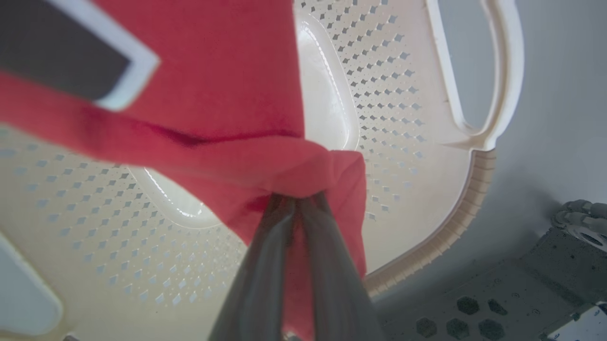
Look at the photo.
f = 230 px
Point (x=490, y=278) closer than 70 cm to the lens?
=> yes
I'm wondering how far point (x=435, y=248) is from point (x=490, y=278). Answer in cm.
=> 33.5 cm
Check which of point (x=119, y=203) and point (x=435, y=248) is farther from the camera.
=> point (x=119, y=203)
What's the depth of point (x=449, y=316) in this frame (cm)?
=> 34.0 cm
